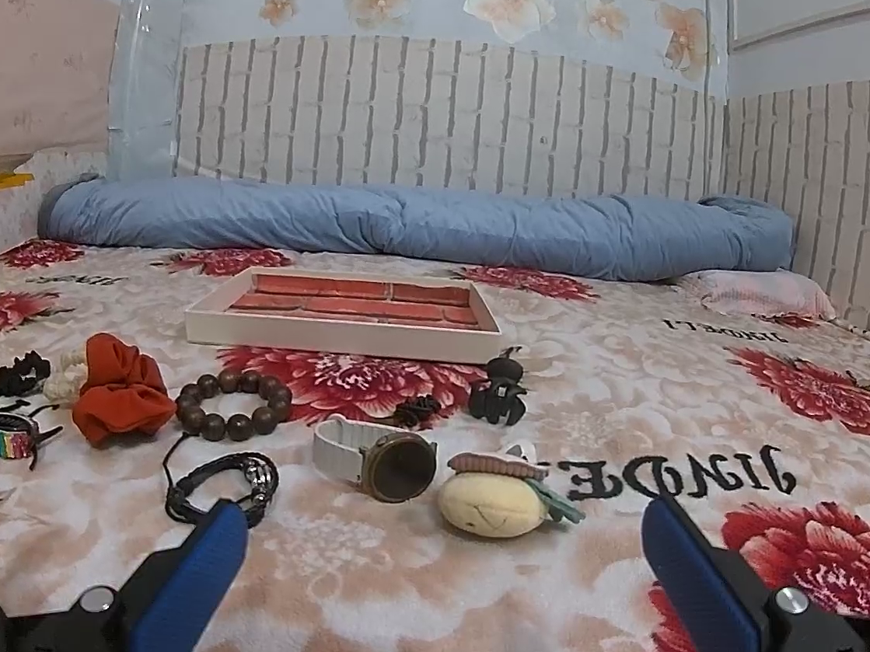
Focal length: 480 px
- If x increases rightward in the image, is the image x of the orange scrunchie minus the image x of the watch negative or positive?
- negative
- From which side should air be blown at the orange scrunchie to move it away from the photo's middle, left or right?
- right
